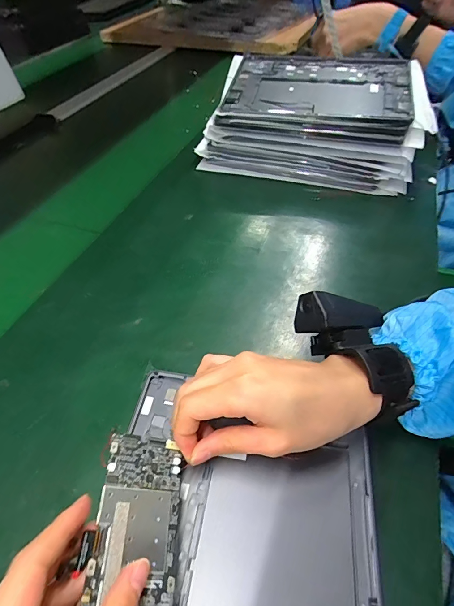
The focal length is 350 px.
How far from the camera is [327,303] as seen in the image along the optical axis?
0.849 feet

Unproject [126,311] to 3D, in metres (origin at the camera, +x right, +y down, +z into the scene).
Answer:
(-0.101, 0.008, 0.357)

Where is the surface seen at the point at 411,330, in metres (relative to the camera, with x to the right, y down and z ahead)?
(0.137, 0.020, 0.263)

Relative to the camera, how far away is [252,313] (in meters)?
0.356

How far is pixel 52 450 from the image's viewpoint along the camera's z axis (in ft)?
0.893

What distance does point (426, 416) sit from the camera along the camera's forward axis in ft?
0.857

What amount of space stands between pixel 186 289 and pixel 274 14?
108.4cm

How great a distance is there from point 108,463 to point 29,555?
60 mm

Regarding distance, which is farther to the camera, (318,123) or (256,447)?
(318,123)

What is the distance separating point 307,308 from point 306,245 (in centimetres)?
17.5

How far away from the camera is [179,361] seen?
1.059 ft

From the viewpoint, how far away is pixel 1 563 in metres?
0.224

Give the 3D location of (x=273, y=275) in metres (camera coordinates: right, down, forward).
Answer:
(0.051, -0.030, 0.390)

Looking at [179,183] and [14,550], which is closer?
[14,550]

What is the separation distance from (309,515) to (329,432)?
0.062 metres

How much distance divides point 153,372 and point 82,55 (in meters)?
1.214

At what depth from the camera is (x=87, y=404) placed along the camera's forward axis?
29.4 cm

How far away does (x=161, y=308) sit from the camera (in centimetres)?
36.2

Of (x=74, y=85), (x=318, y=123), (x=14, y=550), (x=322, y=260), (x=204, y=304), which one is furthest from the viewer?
(x=74, y=85)

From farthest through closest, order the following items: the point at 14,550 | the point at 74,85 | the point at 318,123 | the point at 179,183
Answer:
the point at 74,85, the point at 179,183, the point at 318,123, the point at 14,550

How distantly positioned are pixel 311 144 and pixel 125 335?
35.3cm

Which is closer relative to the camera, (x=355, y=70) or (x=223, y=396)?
(x=223, y=396)

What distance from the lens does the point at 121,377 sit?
309 mm
